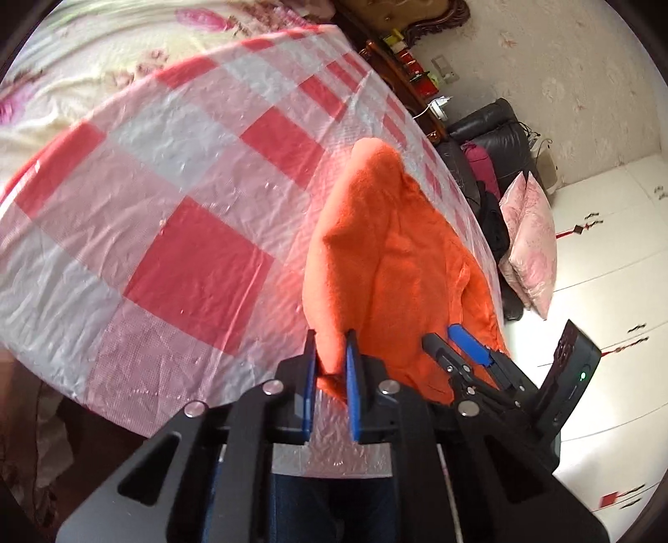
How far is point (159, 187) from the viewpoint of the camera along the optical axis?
93 mm

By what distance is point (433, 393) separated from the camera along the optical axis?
0.611 feet

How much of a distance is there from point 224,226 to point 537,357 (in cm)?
143.5

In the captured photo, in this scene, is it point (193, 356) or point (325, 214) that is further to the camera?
point (325, 214)

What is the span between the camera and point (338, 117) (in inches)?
8.61

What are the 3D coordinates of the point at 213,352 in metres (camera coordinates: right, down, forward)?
(-0.050, 0.032, 0.098)

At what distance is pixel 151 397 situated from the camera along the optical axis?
0.240ft

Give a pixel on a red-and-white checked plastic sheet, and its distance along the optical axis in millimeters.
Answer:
(175, 217), 97 millimeters

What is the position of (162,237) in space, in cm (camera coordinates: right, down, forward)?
(-7.3, -1.6, 9.2)

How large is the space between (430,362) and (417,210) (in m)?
0.139

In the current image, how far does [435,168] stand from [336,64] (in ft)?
0.875

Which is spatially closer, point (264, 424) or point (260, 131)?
point (264, 424)

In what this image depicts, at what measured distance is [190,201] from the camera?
4.09 inches

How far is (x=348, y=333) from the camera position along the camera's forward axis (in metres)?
0.119

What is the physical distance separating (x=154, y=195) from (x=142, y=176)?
1.2cm

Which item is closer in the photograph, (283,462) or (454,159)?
(283,462)

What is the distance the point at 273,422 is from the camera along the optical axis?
65 mm

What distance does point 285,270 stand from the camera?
0.135 m
